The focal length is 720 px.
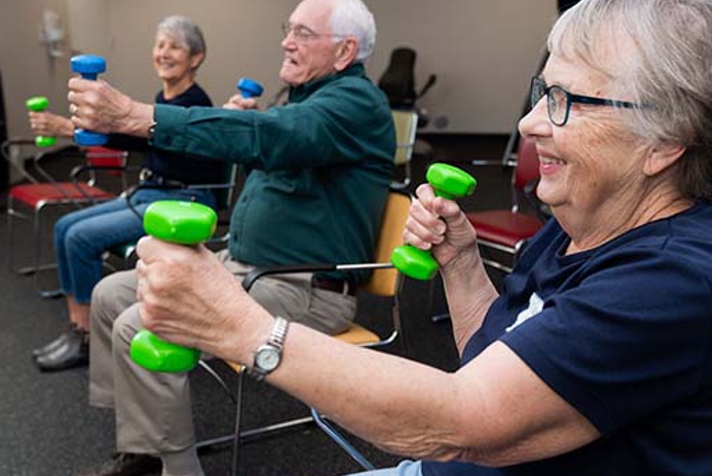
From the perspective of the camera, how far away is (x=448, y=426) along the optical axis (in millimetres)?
764

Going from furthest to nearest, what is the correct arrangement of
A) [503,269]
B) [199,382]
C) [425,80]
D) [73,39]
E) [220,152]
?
[425,80] > [73,39] > [503,269] > [199,382] > [220,152]

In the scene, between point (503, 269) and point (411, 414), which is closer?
point (411, 414)

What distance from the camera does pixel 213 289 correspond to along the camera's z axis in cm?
79

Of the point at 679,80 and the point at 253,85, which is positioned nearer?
the point at 679,80

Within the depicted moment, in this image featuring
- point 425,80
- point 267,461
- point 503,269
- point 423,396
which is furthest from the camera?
point 425,80

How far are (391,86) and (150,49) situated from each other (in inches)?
117

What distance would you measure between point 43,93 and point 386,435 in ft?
23.3

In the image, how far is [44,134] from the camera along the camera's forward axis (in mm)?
2559

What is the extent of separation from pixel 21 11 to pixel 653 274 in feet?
22.8

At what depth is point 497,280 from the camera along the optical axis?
3802mm

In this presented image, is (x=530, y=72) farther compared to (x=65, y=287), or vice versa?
(x=530, y=72)

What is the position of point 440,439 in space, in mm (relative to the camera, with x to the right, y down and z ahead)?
(90, 216, 776)

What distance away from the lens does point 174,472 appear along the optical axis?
1.79 m

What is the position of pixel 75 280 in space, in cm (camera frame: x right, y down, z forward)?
(-105, 16, 269)

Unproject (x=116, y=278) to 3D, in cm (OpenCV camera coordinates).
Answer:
(-70, 12, 210)

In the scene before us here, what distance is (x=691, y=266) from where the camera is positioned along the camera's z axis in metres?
0.75

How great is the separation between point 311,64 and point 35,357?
1602mm

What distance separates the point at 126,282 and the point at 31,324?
125 centimetres

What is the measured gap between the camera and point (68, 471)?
205cm

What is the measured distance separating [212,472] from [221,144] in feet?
3.24

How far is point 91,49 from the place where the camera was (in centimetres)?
808

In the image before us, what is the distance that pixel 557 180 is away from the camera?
0.93 meters
